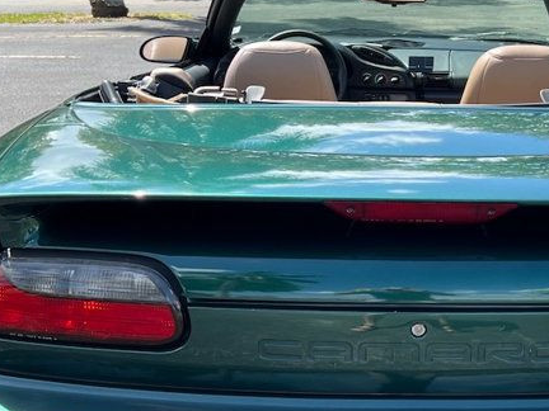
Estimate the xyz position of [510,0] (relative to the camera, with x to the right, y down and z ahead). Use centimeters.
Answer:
(426, -372, 1737)

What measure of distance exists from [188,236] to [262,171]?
0.60 ft

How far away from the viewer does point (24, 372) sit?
72.2 inches

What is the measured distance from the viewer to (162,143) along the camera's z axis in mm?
2052

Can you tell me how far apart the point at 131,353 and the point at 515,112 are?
109 cm

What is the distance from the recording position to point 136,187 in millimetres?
1776

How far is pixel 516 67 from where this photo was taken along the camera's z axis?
3.03 metres

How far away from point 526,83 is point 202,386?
1731mm

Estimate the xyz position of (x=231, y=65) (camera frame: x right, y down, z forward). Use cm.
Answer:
(-13, -45, 321)

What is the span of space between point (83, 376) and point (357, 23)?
39.2 feet

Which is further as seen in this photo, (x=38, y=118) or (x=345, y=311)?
(x=38, y=118)

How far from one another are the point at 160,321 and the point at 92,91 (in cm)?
149

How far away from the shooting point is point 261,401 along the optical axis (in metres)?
1.71

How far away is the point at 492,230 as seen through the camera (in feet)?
5.75

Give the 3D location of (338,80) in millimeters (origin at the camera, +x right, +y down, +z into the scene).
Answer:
(254, -486, 3812)

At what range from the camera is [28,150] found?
83.3 inches

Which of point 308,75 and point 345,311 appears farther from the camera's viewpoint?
point 308,75

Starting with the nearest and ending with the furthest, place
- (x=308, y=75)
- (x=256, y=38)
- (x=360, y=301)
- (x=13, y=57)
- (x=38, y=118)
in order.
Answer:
(x=360, y=301) → (x=38, y=118) → (x=308, y=75) → (x=256, y=38) → (x=13, y=57)

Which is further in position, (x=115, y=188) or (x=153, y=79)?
(x=153, y=79)

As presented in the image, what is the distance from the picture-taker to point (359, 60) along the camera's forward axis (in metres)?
4.03

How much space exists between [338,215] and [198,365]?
37 cm

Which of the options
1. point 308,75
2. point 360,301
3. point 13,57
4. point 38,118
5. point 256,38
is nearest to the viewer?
point 360,301

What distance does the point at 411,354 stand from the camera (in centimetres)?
167
